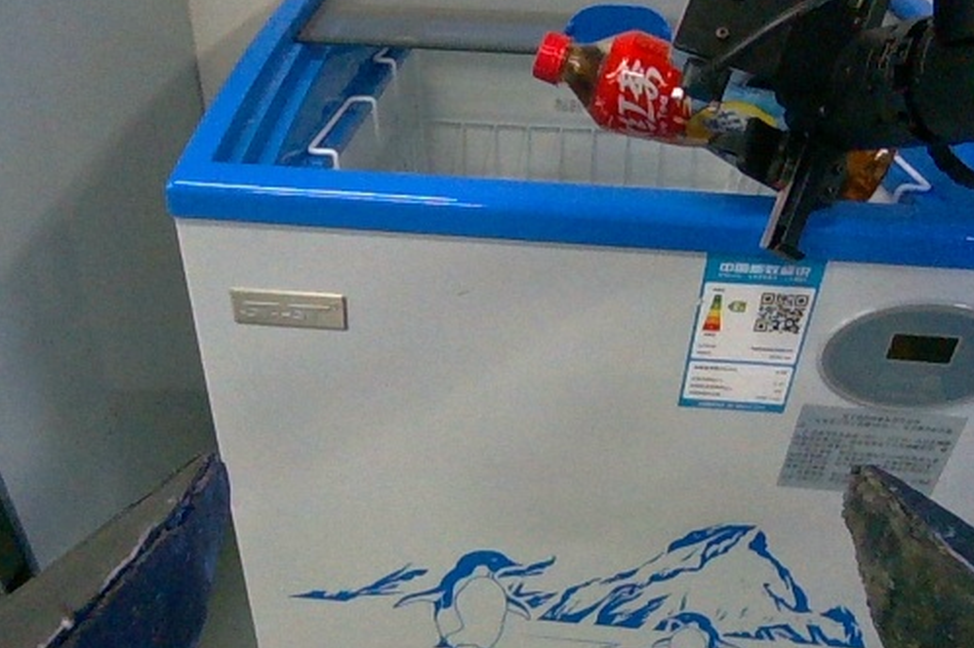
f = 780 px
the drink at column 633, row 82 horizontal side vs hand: Right
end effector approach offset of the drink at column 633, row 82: 299 mm
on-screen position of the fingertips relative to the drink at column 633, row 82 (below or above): Below
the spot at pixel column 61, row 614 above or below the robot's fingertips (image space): Below
